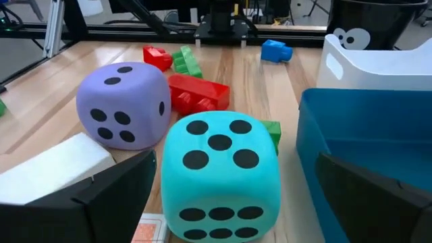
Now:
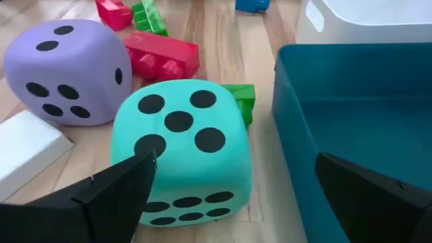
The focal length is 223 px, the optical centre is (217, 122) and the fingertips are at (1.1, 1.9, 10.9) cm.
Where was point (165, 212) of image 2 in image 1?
[199, 223]
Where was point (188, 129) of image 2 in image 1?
[228, 149]
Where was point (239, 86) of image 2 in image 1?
[266, 121]
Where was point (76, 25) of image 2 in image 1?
[134, 66]
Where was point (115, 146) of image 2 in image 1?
[166, 159]
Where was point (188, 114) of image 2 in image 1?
[227, 137]
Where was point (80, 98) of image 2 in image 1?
[131, 123]
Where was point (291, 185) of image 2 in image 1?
[316, 215]
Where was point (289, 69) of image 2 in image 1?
[313, 107]
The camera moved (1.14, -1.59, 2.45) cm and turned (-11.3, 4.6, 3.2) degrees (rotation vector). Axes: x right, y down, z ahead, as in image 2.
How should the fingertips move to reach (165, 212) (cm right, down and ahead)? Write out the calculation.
In image 1: (199, 223)
Lens distortion: small
Corrected for the turn = (199, 223) rotated by (11.3, -4.6, -3.2) degrees = (187, 176)
Shift in y = 176 − 212 = -36 px
Pixels from centre = 176 − 122 = 54 px
Depth = (focal length × move down − pixels from centre × move ahead) / shift = (223 × (-1.59) − 54 × 2.45) / (-36) = (-354.57 − 132.3) / (-36) = -486.87 / (-36) = 13.5 cm
Right of the camera = (x − centre x) × depth / focal length = (165 − 217) × 13.5 / 223 = -3.1 cm
Down from the camera = (y − centre y) × depth / focal length = (212 − 122) × 13.5 / 223 = 5.4 cm
From the fingertips = (right, down, depth) − fingertips = (-3.1, 5.4, 13.5) − (1.1, 1.9, 10.9) = (-4.2, 3.5, 2.6) cm
Between the fingers? no
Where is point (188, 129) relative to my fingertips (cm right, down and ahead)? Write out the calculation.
In image 1: (228, 149)
Lens distortion: small
Corrected for the turn = (228, 149) rotated by (11.3, -4.6, -3.2) degrees = (210, 105)
Shift in y = 105 − 129 = -24 px
Pixels from centre = 105 − 122 = -17 px
Depth = (focal length × move down − pixels from centre × move ahead) / shift = (223 × (-1.59) − (-17) × 2.45) / (-24) = (-354.57 − (-41.65)) / (-24) = -312.92 / (-24) = 13.0 cm
Right of the camera = (x − centre x) × depth / focal length = (188 − 217) × 13.0 / 223 = -1.7 cm
Down from the camera = (y − centre y) × depth / focal length = (129 − 122) × 13.0 / 223 = 0.4 cm
From the fingertips = (right, down, depth) − fingertips = (-1.7, 0.4, 13.0) − (1.1, 1.9, 10.9) = (-2.8, -1.5, 2.1) cm
Between the fingers? no
